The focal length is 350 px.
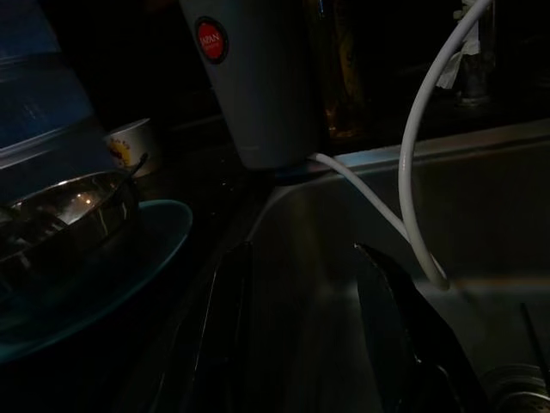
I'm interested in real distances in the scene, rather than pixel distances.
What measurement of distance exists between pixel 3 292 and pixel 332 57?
383 millimetres

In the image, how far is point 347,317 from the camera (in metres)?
0.472

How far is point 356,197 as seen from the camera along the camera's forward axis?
441 millimetres

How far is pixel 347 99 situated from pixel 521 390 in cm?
37.1

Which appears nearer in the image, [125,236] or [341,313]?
[125,236]

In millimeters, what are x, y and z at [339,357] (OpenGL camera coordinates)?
(81, -195, -427)

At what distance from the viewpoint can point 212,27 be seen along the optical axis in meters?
0.362

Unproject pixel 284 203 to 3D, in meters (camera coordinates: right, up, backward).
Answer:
(0.014, -0.004, -0.436)

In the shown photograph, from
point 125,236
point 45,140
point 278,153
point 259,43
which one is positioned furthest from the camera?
point 45,140

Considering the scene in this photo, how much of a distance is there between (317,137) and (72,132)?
0.378 meters

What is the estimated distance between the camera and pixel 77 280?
0.767 ft

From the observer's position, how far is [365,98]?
1.506 feet

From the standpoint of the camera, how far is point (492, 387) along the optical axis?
1.178 ft

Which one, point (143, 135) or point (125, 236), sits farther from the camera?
point (143, 135)

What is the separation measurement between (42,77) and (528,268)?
0.728 metres

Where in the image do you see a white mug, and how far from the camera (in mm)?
[131,143], 569 mm

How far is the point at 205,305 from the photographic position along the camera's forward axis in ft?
0.242

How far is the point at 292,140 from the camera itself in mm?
424
